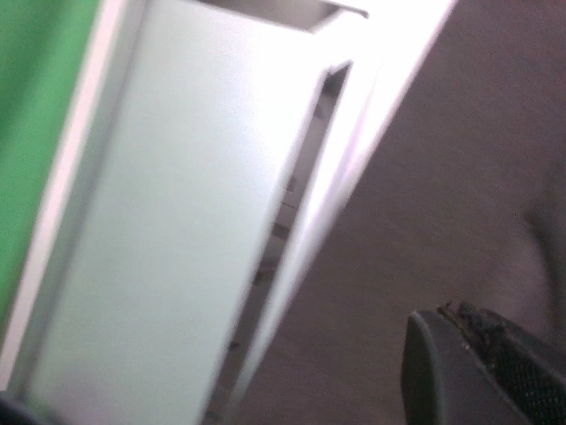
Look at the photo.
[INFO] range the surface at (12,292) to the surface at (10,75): 0.092 m
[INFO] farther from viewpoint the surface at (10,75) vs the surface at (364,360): the surface at (10,75)
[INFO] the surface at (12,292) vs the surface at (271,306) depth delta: 0.033 m
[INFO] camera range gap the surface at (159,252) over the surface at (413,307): 0.028 m
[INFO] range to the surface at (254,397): 0.191 m
